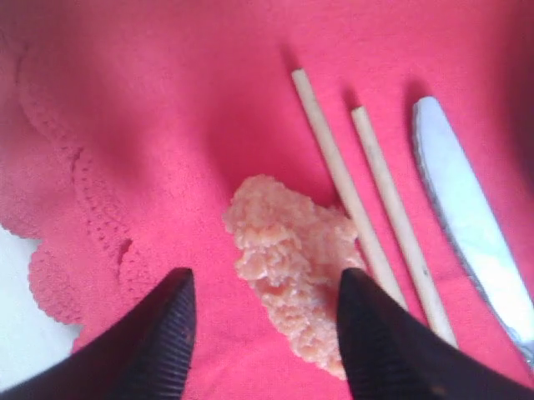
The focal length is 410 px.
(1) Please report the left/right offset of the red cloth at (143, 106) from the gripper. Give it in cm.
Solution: left 4
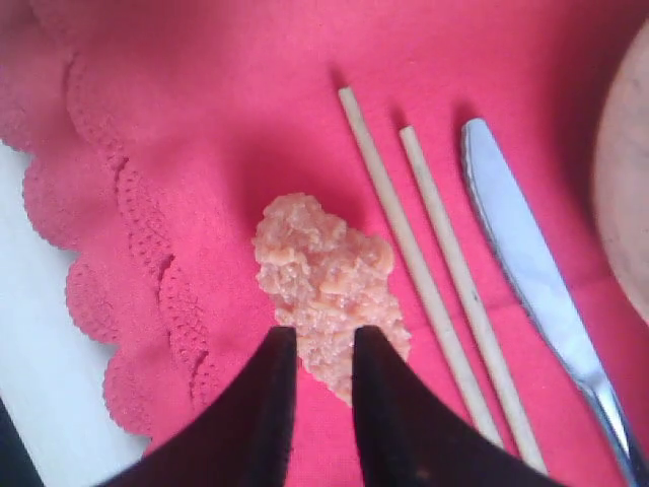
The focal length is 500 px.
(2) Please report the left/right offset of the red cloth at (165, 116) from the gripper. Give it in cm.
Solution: left 5
